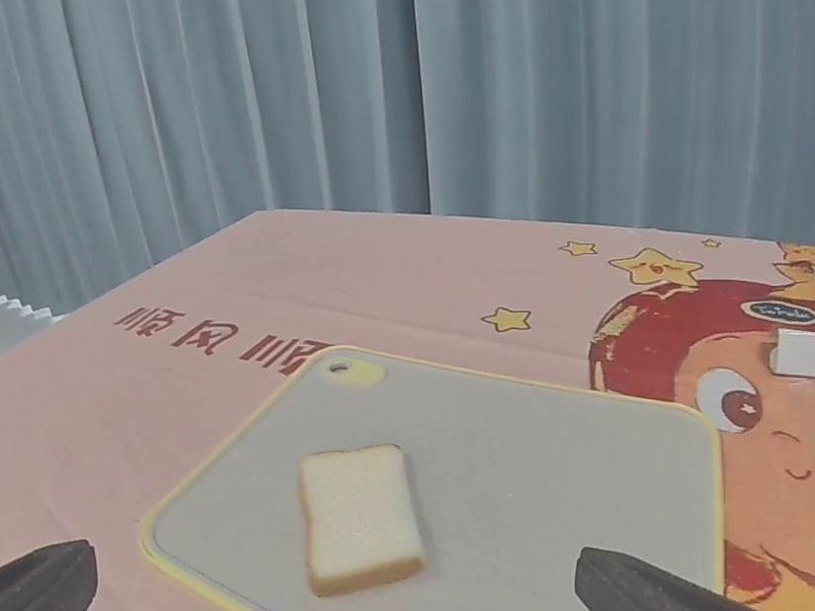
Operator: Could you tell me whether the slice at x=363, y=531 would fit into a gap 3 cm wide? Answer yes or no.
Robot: No
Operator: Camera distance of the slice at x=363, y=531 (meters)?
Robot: Approximately 0.210 m
